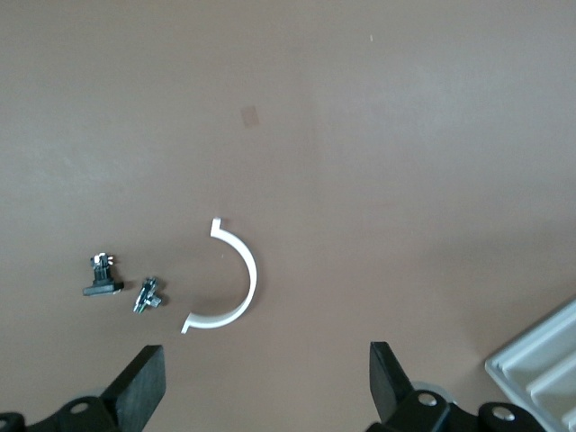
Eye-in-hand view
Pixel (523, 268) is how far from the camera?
0.566m
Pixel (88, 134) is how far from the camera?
0.534m
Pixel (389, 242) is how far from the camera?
0.560m
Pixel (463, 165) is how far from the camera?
0.542m
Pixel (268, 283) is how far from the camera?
0.568m
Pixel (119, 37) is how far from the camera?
0.514m
